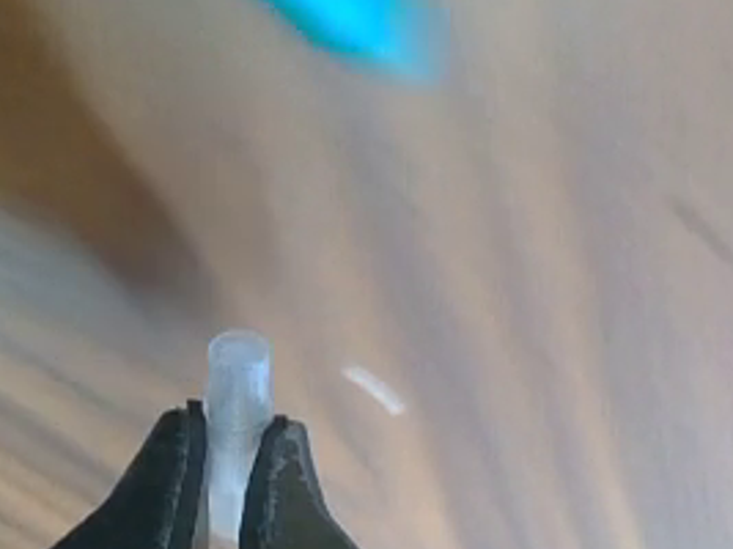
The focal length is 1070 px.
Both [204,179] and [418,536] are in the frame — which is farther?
[418,536]

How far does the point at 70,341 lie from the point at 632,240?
3.56 inches

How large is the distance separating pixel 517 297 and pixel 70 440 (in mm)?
76

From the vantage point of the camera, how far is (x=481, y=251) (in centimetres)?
16.7

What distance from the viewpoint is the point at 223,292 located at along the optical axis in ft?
0.513

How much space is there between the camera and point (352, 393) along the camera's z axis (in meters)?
0.183

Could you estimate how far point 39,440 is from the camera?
16.7cm

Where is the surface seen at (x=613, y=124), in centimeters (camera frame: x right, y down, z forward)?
(3.5, -2.2, 15.7)

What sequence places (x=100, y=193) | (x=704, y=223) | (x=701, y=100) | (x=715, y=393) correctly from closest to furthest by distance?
1. (x=100, y=193)
2. (x=701, y=100)
3. (x=704, y=223)
4. (x=715, y=393)

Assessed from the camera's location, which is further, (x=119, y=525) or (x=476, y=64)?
(x=476, y=64)

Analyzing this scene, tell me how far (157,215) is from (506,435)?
0.093 meters

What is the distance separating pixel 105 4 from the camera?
118 millimetres

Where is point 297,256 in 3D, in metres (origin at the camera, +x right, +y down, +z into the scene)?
(-0.010, -0.003, 0.156)

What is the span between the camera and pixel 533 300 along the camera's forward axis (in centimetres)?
18.0

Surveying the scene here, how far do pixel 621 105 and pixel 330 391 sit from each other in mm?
66

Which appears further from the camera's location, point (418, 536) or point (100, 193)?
point (418, 536)

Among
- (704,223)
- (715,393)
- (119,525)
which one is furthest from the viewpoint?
(715,393)

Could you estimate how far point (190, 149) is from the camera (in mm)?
136

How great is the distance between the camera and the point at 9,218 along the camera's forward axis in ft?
0.442

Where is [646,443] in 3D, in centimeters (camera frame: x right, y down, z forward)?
(5.7, 3.5, 22.5)

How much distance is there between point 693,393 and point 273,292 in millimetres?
99

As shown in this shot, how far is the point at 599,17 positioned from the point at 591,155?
0.024m

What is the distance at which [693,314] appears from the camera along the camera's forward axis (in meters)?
0.197
